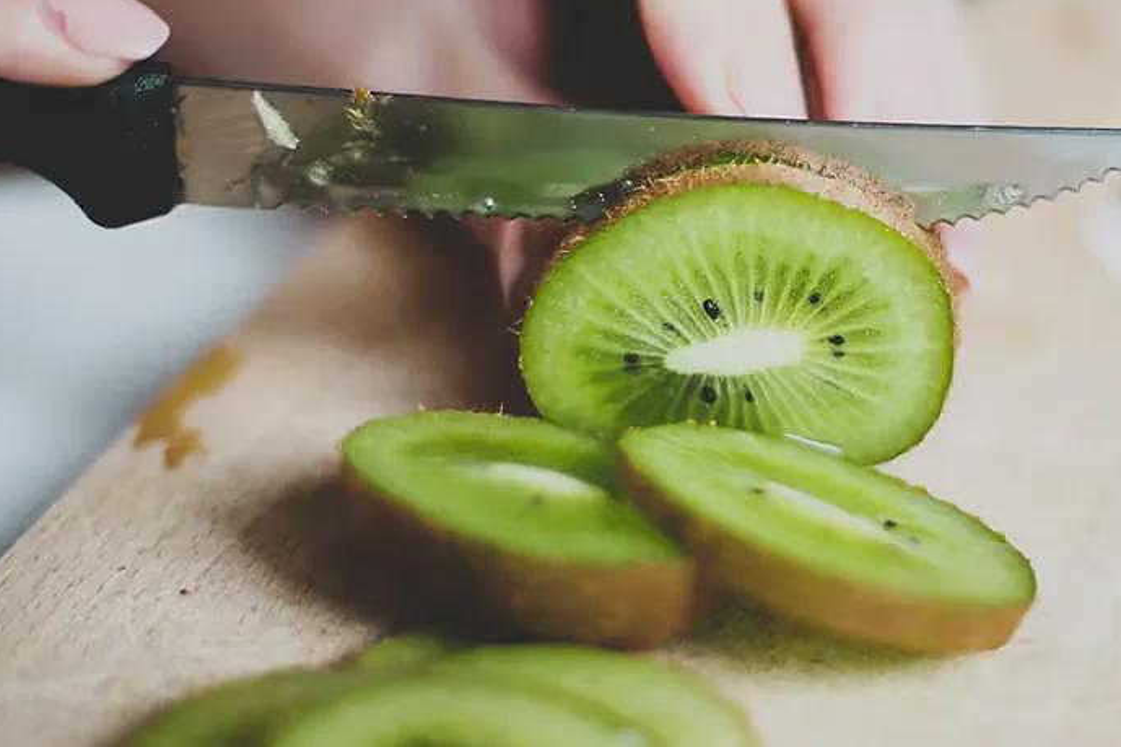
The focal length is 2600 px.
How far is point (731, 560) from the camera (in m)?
0.259
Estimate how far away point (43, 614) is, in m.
0.274
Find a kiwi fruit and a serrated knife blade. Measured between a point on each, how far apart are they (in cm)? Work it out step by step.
Kiwi fruit: pixel (745, 306), depth ~ 28.6 cm
Serrated knife blade: pixel (584, 150), depth ~ 29.9 cm
Difference across the image ~ 2.6 cm
Depth difference = 29.9 - 28.6 = 1.3 cm
Straight-line distance = sqrt(difference across the image**2 + depth difference**2) = sqrt(2.6**2 + 1.3**2) = 2.9 cm
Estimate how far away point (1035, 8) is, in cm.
42.4
